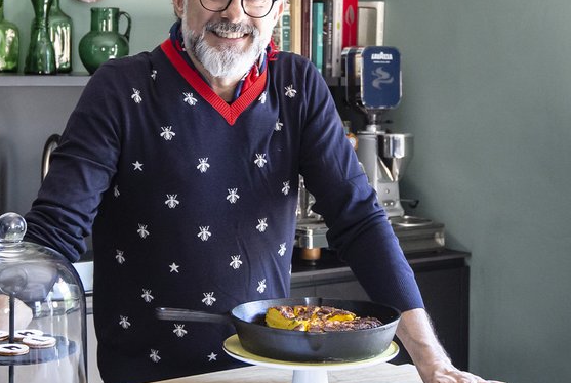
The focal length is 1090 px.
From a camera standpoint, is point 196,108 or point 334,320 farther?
point 196,108

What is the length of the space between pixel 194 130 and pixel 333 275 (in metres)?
1.38

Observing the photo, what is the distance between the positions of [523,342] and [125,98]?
6.39 feet

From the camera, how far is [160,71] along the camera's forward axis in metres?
2.03

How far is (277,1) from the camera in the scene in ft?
6.40

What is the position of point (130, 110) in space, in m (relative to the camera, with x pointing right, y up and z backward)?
(-0.29, 0.15, -1.98)

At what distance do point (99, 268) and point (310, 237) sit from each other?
135cm

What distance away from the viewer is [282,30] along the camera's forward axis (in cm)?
360

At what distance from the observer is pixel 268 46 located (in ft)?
6.93

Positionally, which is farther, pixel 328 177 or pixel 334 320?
pixel 328 177

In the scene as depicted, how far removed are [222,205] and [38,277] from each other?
1.91 feet

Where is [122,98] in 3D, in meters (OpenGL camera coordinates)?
(-0.30, 0.17, -1.98)

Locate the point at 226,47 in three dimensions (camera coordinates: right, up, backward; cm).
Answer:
(-11, 26, -193)

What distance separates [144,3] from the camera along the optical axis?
358cm

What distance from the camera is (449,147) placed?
3675 mm

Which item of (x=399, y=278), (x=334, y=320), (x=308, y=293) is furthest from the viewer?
(x=308, y=293)

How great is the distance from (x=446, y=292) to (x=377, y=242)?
65.4 inches

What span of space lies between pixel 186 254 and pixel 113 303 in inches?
7.1

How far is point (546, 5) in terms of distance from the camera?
3303 mm

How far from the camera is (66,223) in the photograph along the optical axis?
1.81 meters

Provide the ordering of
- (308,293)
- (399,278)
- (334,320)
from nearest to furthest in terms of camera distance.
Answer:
(334,320) → (399,278) → (308,293)

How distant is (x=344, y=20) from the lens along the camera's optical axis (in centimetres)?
372

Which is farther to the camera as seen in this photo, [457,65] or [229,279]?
[457,65]
